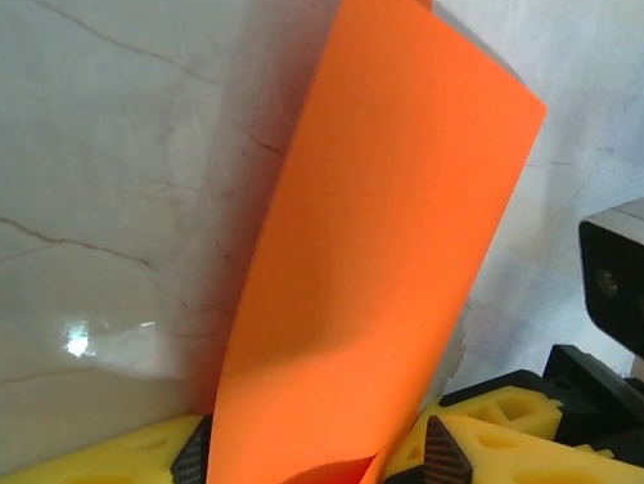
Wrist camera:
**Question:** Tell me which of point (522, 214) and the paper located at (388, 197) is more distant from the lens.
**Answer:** point (522, 214)

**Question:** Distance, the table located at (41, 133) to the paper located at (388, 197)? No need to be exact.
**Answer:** 6 cm

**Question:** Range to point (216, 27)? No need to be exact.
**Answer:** 7 cm

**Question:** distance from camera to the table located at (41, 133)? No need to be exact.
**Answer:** 6 cm

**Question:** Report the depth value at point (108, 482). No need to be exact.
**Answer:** 7 cm

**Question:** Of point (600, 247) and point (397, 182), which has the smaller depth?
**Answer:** point (397, 182)

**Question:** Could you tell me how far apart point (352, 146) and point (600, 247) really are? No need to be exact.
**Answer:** 11 cm

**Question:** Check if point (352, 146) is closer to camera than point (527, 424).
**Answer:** yes

